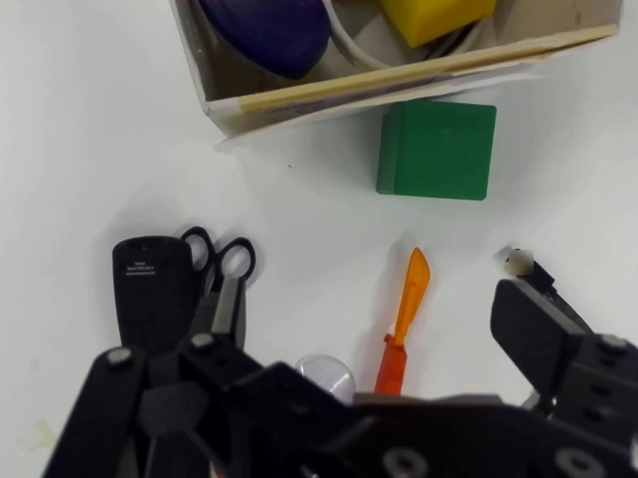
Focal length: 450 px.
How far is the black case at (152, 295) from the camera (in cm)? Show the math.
Physical span: about 4.9 cm
Edge pixels: (115, 298), (199, 292)
Span in pixels = sqrt((199 - 115)^2 + (298 - 292)^2) = 84 px
Depth = focal length * physical span / span in pixels = 450 * 4.9 / 84 = 26.2 cm
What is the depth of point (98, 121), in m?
0.285
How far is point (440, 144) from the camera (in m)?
0.237
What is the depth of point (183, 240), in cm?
27.8
